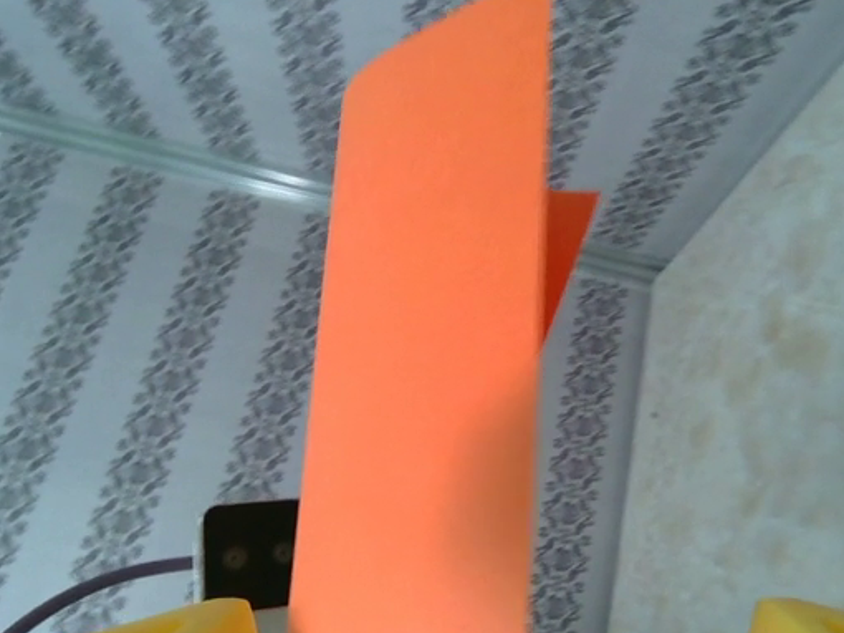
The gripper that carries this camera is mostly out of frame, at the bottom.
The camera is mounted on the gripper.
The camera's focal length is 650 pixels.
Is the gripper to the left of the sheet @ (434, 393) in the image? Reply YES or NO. NO
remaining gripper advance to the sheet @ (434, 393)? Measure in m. 0.05 m
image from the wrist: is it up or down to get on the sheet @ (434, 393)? up
